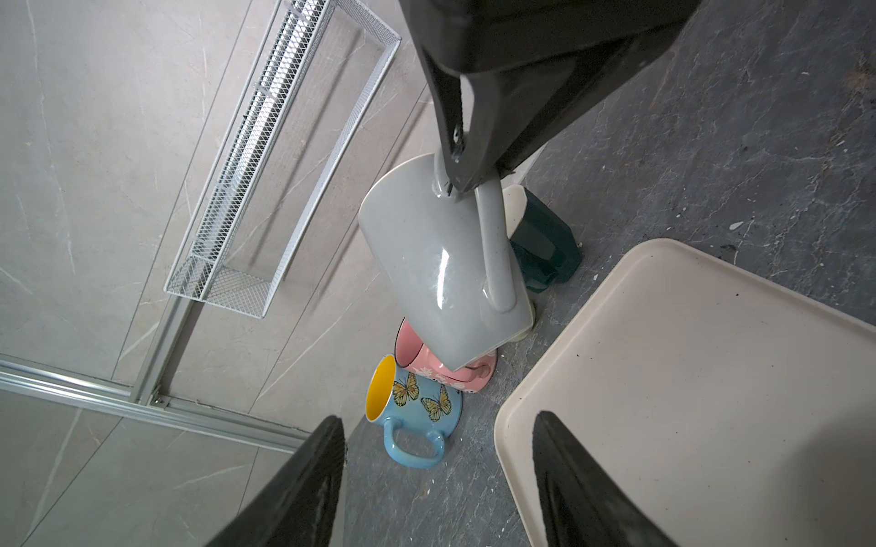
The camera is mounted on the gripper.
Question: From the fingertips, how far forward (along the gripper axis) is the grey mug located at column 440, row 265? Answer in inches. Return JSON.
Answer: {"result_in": 2.8}

